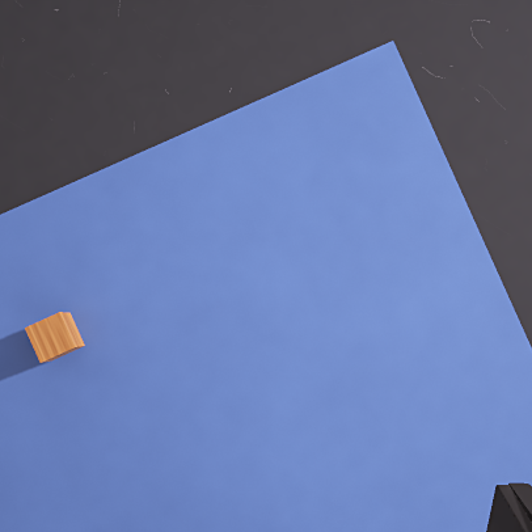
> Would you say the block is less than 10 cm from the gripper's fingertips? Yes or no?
No.
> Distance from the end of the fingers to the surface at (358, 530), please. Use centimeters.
Approximately 28.8 cm.
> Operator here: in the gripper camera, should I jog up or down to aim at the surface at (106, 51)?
Looks like up.
